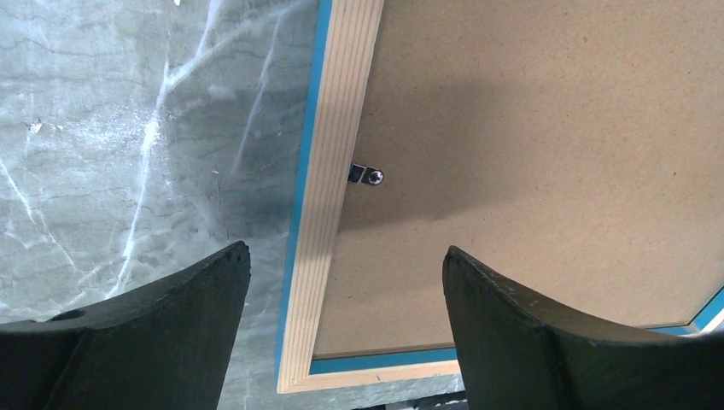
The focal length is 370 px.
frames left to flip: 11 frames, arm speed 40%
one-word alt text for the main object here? Frame
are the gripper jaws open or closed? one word Open
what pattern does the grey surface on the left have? It has pale, marble-like veins running across it.
Please report the distance between the lens and pixel 227,384. In centimetres, please. 21.1 centimetres.
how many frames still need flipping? 11 frames
